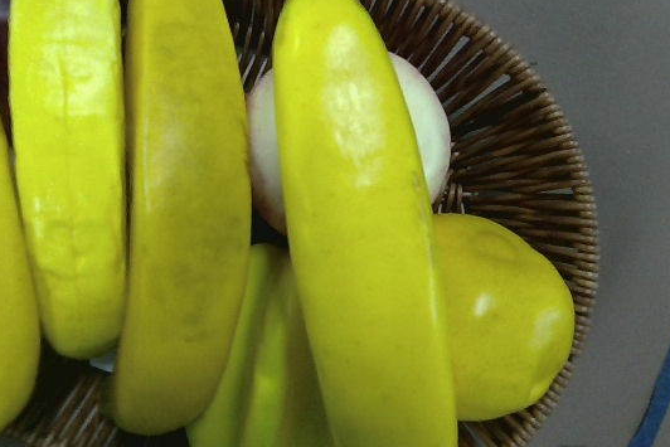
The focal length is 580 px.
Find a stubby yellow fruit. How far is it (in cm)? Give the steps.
Pixel: (509, 301)
Endpoints: (497, 223), (522, 409)
Size in pixels = √((522 − 497)² + (409 − 223)²) = 188 px
Physical size ≈ 6.5 cm
Depth = focal length × physical size ÷ size in pixels = 580 × 6.5 ÷ 188 = 20.1 cm
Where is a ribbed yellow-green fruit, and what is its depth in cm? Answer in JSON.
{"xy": [67, 97], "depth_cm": 18.3}
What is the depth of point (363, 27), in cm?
16.6
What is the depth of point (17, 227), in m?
0.180
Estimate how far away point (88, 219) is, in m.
0.185
